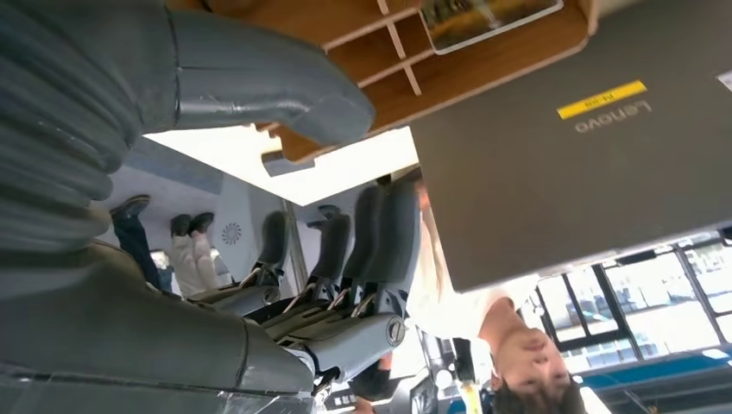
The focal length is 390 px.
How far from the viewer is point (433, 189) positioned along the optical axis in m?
0.358

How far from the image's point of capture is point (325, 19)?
18.9 cm

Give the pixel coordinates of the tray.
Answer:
(517, 61)

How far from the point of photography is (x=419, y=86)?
222 mm

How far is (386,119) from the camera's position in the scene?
222 millimetres

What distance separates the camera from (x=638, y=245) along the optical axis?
26.9 centimetres
